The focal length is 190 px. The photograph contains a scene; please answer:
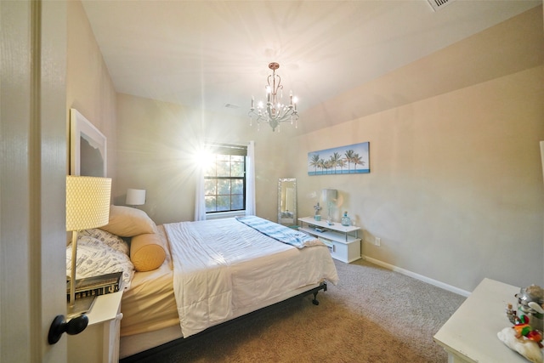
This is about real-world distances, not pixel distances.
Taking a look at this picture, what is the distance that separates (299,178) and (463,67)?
10.3 ft

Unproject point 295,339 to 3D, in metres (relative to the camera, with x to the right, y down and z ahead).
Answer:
(0.20, 1.37, 1.64)

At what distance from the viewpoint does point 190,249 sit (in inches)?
76.2

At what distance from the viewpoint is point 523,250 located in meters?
1.92

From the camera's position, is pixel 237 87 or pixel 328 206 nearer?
pixel 237 87

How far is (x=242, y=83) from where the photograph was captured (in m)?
2.70

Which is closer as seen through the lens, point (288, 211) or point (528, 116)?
point (528, 116)

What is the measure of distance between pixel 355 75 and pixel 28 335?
311 cm

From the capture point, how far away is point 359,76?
8.08 ft

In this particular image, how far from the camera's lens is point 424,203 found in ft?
8.46

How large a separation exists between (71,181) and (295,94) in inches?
114

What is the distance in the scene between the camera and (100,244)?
1.42m

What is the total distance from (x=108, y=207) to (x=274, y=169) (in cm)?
375

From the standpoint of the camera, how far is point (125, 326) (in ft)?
4.17

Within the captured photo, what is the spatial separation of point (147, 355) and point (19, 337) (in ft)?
4.47

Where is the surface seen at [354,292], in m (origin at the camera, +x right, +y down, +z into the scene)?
(1.00, 1.35, 2.31)

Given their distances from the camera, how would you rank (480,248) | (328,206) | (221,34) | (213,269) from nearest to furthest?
(213,269) < (221,34) < (480,248) < (328,206)

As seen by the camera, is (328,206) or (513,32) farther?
(328,206)

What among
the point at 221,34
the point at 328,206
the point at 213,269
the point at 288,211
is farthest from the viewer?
the point at 288,211

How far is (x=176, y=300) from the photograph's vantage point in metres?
1.36

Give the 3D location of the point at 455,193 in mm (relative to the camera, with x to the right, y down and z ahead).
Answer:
(2258, 147, 2330)

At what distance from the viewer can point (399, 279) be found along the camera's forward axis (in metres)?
2.61

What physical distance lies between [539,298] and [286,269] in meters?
1.60
